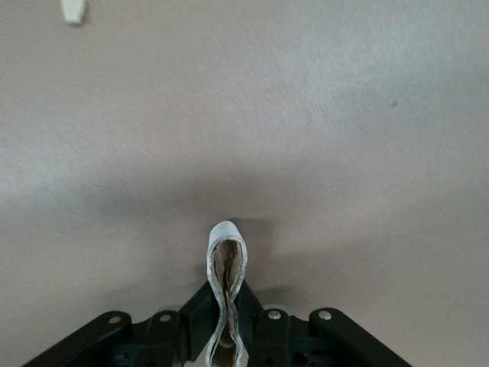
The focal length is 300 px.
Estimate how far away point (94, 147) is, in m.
0.143
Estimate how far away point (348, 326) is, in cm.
9.4
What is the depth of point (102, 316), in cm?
10.4
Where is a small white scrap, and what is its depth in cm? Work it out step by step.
Position in the image: (70, 14)
Endpoints: (63, 12), (85, 12)
Span in pixels = 85 - 63 = 22 px
True span ≈ 1.0 cm
Depth = focal length × true span / span in pixels = 300 × 1.0 / 22 = 13.6 cm
